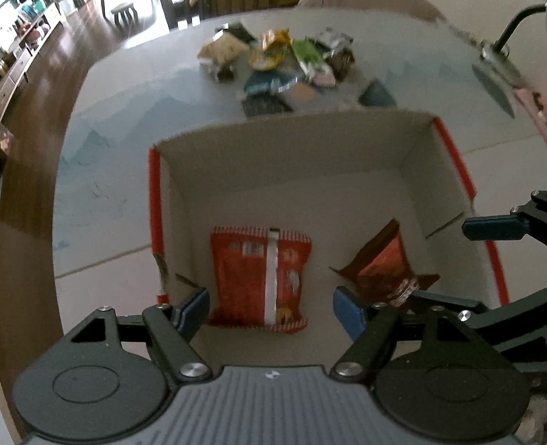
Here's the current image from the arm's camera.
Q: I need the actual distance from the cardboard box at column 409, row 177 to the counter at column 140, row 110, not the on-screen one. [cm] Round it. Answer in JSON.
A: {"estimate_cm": 40}
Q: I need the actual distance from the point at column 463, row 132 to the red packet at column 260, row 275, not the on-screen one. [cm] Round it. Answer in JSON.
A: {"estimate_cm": 43}
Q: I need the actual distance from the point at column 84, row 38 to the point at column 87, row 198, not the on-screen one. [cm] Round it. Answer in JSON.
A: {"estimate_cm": 312}
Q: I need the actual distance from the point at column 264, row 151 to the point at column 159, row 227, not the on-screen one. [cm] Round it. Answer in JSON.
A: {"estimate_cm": 12}
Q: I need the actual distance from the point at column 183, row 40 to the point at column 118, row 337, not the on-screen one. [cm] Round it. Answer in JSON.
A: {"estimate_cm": 55}
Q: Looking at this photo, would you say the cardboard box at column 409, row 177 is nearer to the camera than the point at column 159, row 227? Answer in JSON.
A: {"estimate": false}
